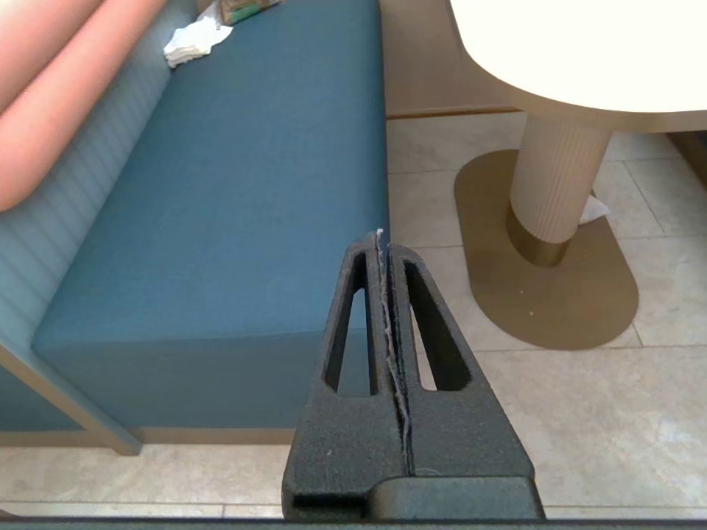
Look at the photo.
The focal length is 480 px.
Of the pair the surface at (465,143) and the surface at (520,192), the one farther out is the surface at (465,143).
Judging by eye, the surface at (673,461) is 92.9 centimeters from the camera.
From the viewpoint of this photo, the surface at (94,397) is 78.4 centimeters away.
Seen from the camera, the surface at (179,269) lies at a depth of 72.7 centimeters.
Along the camera's viewing axis, the surface at (130,187) is 88.0 centimeters out.
Measured in 3D, the distance from the surface at (153,197) to the surface at (94,397) is 35.9 centimeters.
A string stretched from the surface at (179,269) to the surface at (130,187) would measure 26.2 centimeters.
Judging by eye, the surface at (153,197) is 85.1 centimeters from the camera.
